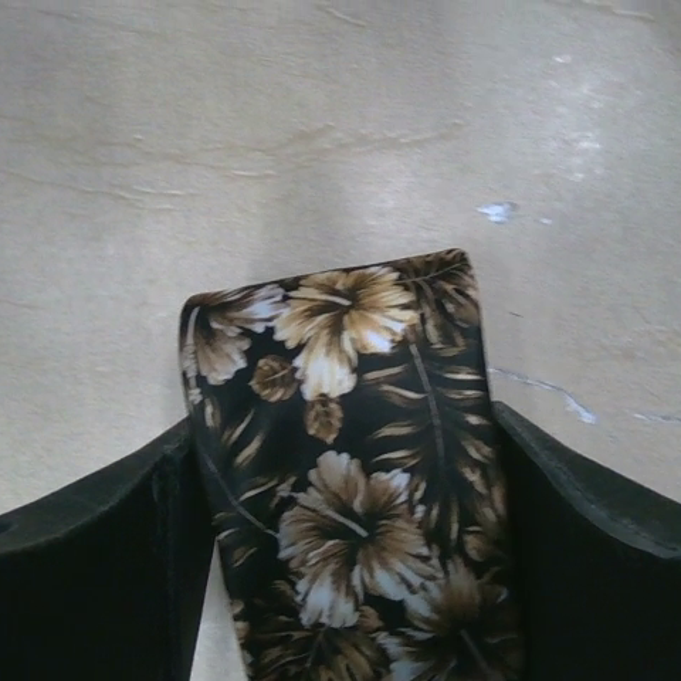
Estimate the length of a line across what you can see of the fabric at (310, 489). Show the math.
True size: about 5.1 cm
Opposite edges: (211, 504), (496, 462)
Size in pixels = sqrt((496 - 211)^2 + (504 - 462)^2) = 288 px
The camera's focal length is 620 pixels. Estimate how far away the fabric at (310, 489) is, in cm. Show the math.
Depth = focal length * true size / size in pixels = 620 * 5.1 / 288 = 11.0 cm
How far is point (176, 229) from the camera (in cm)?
15.7
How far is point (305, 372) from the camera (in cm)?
11.0
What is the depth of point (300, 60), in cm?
15.8
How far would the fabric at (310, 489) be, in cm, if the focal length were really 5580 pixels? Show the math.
Depth = focal length * true size / size in pixels = 5580 * 5.1 / 288 = 98.8 cm
